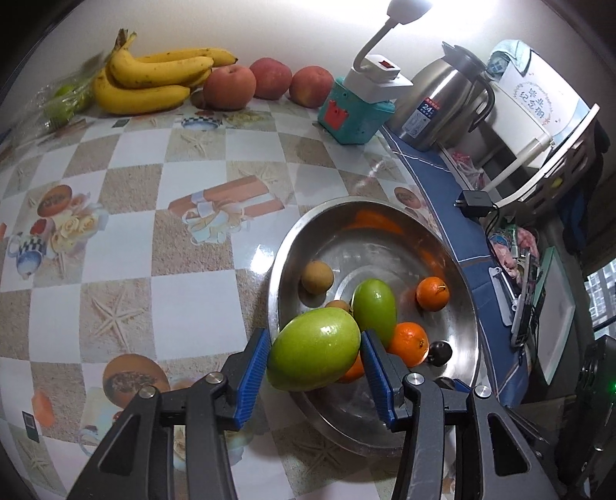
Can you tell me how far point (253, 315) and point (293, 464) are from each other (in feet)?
0.386

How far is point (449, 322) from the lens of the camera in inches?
9.36

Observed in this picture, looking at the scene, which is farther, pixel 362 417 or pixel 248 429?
pixel 362 417

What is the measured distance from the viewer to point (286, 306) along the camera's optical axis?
163mm

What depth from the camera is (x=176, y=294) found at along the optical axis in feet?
0.494

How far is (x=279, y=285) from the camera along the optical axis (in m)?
0.150

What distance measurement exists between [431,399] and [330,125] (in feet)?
1.150

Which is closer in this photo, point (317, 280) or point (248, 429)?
point (248, 429)

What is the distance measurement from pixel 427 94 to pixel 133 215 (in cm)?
52.0

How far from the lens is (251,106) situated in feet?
0.913

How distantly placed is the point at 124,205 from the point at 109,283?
0.242 feet

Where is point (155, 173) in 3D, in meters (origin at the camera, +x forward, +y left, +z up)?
(0.179, 0.152, 0.095)

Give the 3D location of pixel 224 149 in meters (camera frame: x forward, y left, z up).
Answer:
(0.221, 0.096, 0.133)

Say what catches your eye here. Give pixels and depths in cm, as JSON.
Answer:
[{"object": "steel bowl", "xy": [464, 319], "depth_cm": 22.9}, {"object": "teal box", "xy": [354, 119], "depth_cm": 27.0}, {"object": "large green fruit", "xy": [315, 355], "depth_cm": 10.4}, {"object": "steel kettle", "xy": [442, 104], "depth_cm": 33.1}]

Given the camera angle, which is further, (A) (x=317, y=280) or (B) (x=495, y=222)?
(B) (x=495, y=222)

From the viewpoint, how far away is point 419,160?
1.330 ft

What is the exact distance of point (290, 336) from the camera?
0.361 ft

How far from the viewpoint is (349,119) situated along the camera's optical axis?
0.896 feet
